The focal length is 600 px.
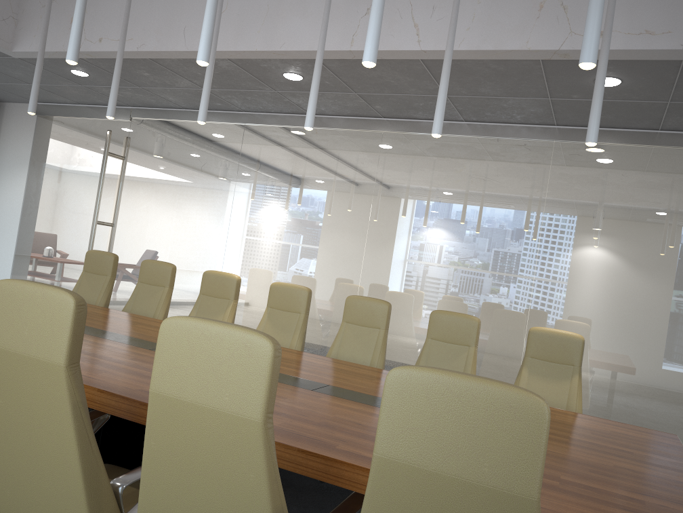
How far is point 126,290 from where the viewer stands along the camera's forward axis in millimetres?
8726

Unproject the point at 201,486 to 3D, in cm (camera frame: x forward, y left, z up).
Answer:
(192, 45, -73)

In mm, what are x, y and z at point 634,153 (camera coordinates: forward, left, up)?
(6220, -3037, 1071)

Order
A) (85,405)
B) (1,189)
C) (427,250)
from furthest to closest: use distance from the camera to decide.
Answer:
(1,189), (427,250), (85,405)

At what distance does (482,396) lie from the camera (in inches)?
60.2

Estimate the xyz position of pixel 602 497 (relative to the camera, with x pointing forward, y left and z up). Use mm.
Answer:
(2362, -1025, -948)

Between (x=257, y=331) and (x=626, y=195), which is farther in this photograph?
(x=626, y=195)

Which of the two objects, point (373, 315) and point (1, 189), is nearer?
point (373, 315)

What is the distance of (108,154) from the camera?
8.89 metres

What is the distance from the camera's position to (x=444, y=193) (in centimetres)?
698

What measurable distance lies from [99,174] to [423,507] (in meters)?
8.67

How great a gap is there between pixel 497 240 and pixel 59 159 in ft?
22.6

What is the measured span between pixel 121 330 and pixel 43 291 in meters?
2.59

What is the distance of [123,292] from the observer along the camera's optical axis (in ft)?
28.7

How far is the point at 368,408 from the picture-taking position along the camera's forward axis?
329 cm

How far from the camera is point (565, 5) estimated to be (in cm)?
450

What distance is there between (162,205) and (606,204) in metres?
5.81

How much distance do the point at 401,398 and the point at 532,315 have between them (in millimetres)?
5246

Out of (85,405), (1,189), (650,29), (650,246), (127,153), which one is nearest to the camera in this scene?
(85,405)

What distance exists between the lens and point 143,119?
8844 mm

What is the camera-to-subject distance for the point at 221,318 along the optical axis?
5.89 metres

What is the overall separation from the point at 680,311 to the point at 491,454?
5347 mm

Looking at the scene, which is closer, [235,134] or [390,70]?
[390,70]
